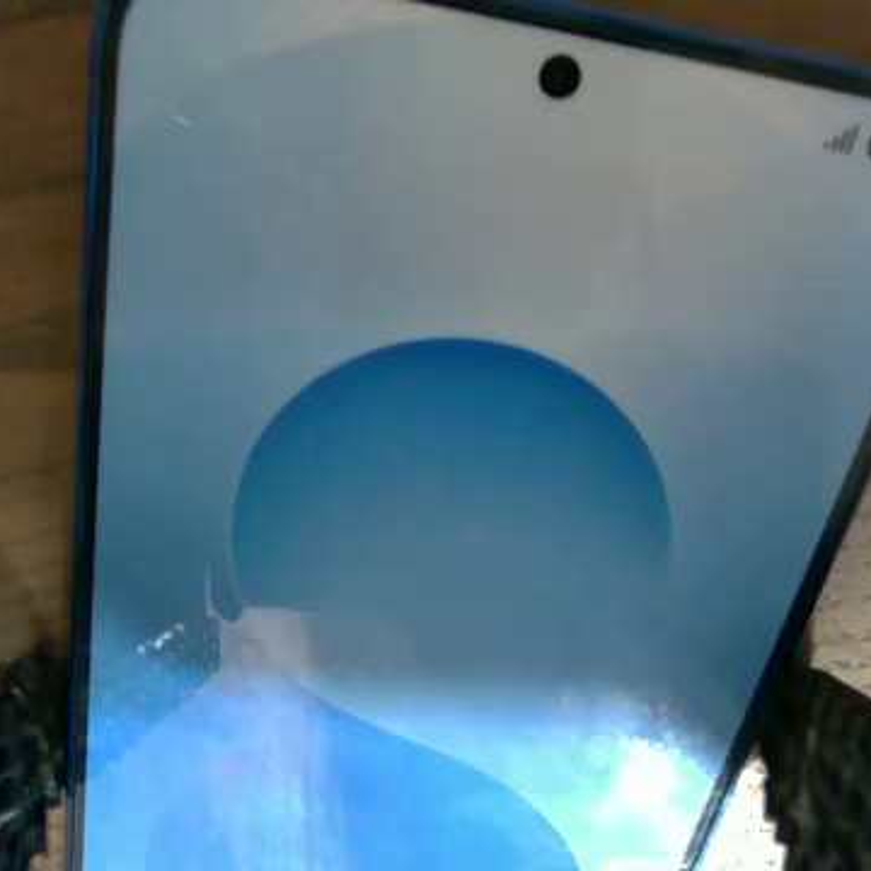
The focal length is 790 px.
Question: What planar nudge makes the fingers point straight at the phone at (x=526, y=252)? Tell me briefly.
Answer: 10 mm to the right and 57 mm up.

